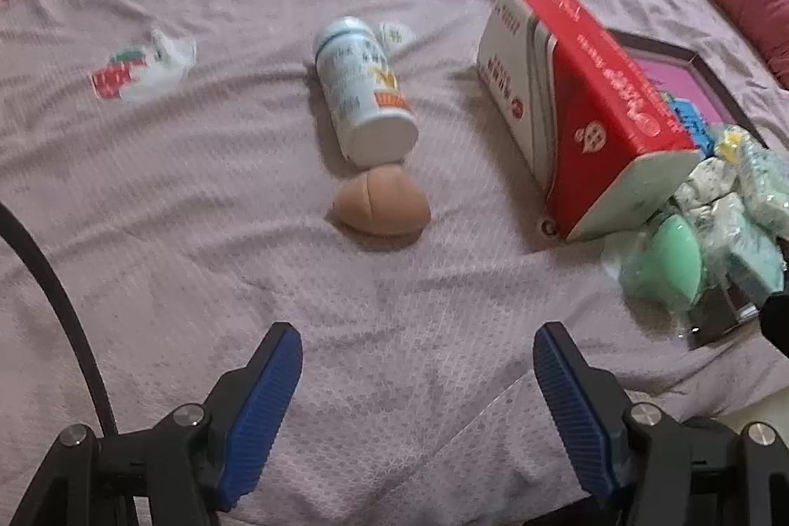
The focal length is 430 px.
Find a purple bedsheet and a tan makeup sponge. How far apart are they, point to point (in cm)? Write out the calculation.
Purple bedsheet: pixel (216, 173), depth: about 23.8 cm
Tan makeup sponge: pixel (382, 207), depth: about 22.6 cm
Difference in the image plane: about 10.5 cm
Depth difference = 23.8 - 22.6 = 1.2 cm
Straight-line distance = sqrt(difference in the image plane^2 + depth difference^2) = sqrt(10.5^2 + 1.2^2) = 10.6 cm
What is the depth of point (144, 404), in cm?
16.1
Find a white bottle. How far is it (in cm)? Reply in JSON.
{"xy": [361, 90], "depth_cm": 25.1}
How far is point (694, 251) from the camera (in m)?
0.23
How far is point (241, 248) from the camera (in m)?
0.22
